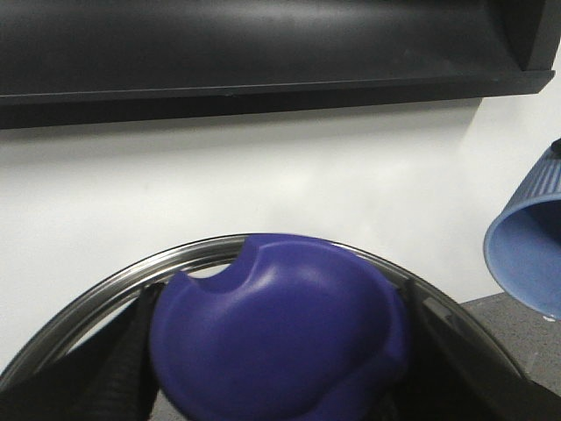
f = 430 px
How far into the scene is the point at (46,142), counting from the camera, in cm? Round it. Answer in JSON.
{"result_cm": 34}
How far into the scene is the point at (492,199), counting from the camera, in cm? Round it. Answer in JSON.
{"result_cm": 55}
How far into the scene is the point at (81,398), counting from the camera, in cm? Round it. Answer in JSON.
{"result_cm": 7}
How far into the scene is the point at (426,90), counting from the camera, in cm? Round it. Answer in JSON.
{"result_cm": 38}
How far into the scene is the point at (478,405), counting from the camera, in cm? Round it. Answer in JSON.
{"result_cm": 8}
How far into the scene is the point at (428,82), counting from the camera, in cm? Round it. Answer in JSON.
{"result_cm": 37}
